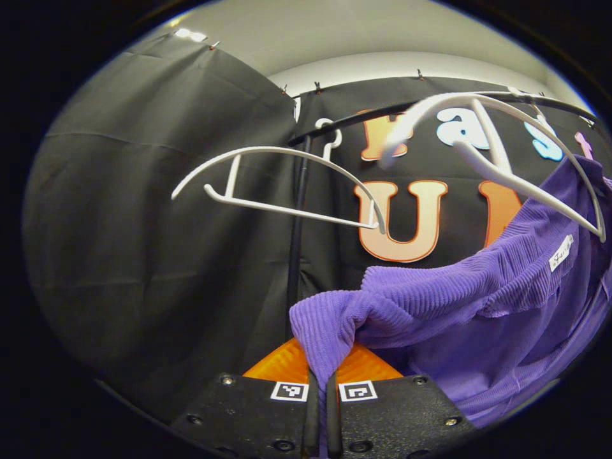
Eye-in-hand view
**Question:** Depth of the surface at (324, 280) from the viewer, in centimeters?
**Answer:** Looks like 78.2 cm.

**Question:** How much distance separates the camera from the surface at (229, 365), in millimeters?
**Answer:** Roughly 474 mm.

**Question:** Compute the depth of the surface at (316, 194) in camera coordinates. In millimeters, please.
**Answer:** 839 mm or so.

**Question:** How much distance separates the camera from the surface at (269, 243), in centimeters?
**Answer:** That's 70.3 cm.

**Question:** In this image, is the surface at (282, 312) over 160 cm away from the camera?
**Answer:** No.

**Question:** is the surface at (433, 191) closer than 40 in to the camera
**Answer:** Yes.

